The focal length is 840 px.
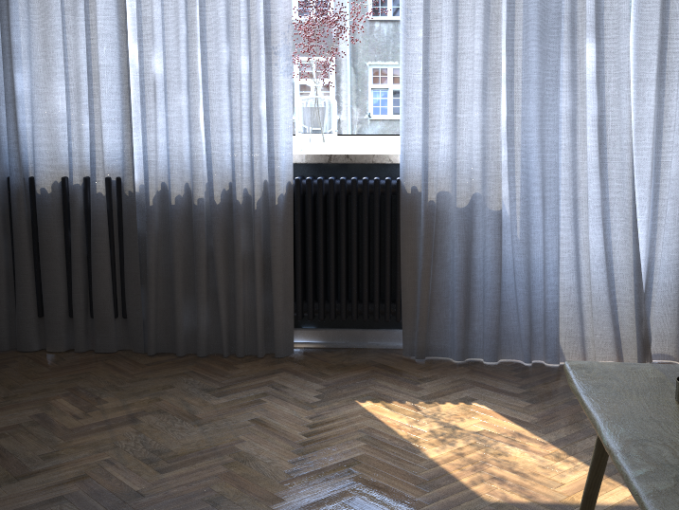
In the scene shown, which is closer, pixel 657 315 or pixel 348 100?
pixel 657 315

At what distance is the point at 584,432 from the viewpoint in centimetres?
261

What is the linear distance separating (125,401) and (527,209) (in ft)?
5.50

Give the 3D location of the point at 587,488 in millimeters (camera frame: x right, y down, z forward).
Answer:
(413, 389, 1382)

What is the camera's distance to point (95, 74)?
3399 mm

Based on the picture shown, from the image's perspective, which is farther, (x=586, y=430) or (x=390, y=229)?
(x=390, y=229)

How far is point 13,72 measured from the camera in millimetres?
3479

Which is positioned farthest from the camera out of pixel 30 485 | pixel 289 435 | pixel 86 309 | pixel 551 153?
pixel 86 309

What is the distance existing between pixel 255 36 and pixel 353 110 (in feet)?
2.05

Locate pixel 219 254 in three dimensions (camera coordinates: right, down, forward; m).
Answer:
(-0.49, 0.00, 3.44)

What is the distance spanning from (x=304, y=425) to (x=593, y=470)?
4.76 ft

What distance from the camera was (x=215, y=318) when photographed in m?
3.53

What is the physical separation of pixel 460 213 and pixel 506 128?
1.25ft

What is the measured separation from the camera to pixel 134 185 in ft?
11.3

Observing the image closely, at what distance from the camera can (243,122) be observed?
3.38 metres

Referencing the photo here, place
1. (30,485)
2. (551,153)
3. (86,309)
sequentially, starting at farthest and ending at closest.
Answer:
(86,309) → (551,153) → (30,485)

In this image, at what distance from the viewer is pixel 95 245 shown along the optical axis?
3.50 metres

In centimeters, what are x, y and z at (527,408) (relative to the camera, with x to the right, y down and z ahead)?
(64, 52, 284)

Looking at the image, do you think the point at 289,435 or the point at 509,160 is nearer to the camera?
the point at 289,435

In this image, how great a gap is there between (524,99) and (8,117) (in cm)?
207

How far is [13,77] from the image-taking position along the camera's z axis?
3.45 metres

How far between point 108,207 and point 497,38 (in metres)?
1.71

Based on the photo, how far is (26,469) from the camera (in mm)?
2380
